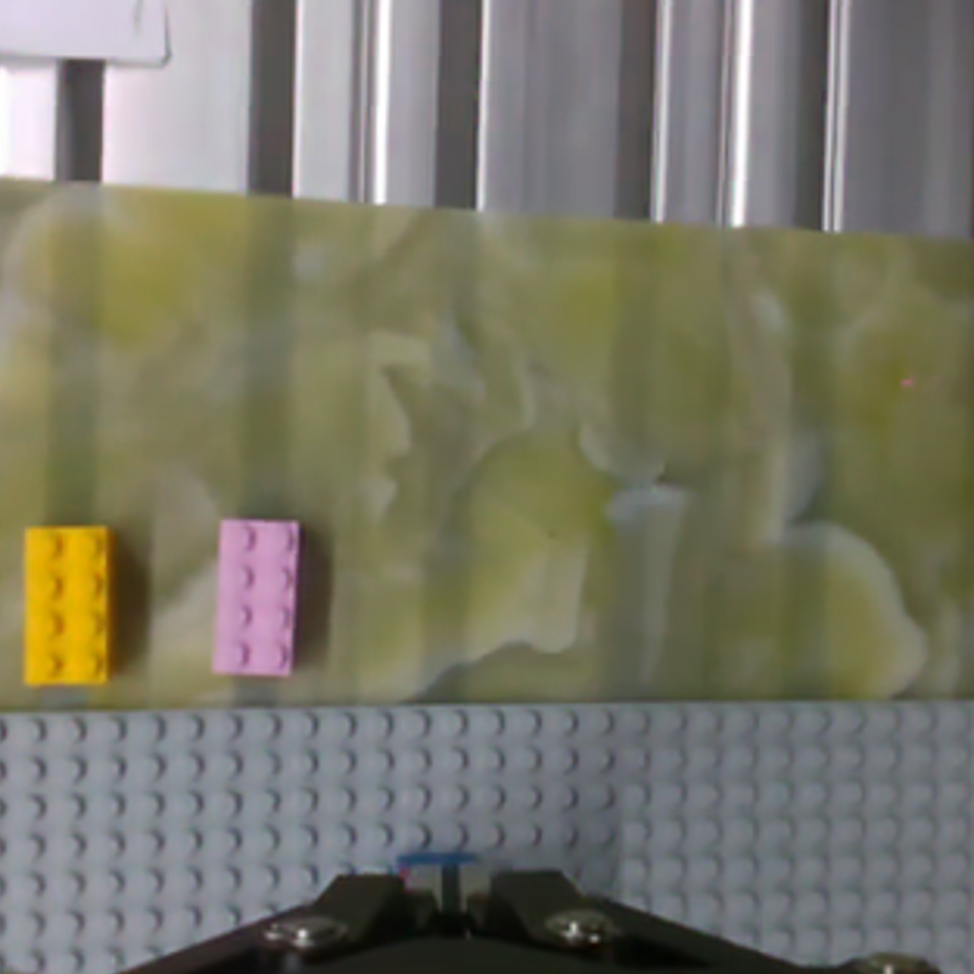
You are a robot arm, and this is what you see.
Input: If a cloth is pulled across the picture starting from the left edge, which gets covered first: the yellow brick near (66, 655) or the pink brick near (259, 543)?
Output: the yellow brick
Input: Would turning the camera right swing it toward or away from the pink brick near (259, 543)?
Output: away from
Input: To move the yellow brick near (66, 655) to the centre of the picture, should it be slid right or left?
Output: right
